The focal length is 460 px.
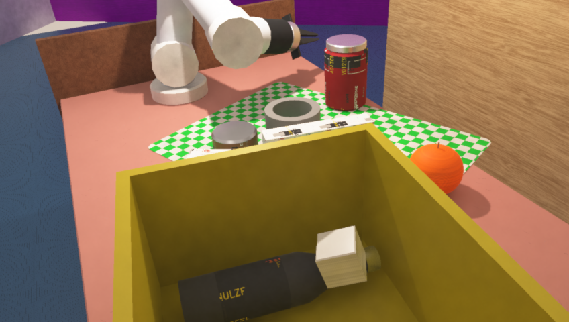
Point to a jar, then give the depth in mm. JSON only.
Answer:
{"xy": [345, 72], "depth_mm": 925}

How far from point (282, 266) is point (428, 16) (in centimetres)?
98.9

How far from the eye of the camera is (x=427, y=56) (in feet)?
4.30

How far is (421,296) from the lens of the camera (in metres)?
0.50

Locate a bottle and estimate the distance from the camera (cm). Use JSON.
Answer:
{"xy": [257, 288], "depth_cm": 49.9}

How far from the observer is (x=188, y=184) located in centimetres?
51.6

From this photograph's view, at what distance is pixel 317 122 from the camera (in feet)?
2.78

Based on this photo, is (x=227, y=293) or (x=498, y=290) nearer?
(x=498, y=290)

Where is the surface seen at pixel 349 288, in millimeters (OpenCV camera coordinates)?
(78, 154, 560)

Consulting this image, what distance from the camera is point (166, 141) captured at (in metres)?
0.91

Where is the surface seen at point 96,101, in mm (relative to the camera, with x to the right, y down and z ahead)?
(-445, -140, 1096)

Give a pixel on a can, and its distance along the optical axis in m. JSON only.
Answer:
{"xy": [234, 135], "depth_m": 0.838}

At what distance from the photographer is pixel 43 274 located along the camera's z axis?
170.8 centimetres

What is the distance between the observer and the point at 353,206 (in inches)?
23.78

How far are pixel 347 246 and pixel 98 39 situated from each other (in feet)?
2.89

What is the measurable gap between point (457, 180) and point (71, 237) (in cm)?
166.7

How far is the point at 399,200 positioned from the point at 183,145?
1.663 feet

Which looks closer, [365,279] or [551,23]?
[365,279]

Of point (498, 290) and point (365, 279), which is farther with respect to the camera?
point (365, 279)

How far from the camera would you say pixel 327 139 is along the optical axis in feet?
1.77

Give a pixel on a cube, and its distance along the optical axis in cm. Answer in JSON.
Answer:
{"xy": [341, 257], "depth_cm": 47.3}
